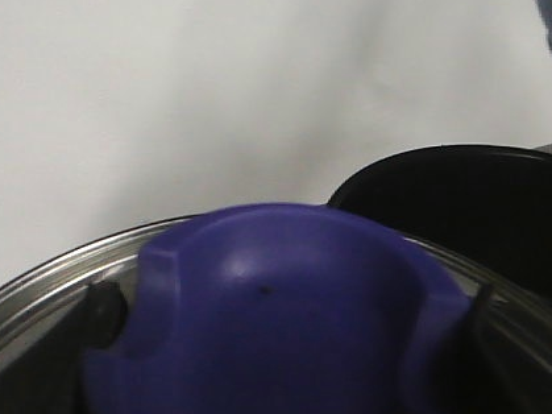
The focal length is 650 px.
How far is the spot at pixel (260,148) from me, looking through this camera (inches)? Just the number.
19.0
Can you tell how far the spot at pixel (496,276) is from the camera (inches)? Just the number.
7.3
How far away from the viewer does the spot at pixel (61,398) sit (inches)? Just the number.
3.4
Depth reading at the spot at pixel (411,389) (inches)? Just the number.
4.0
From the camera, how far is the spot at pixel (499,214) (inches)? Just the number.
13.2
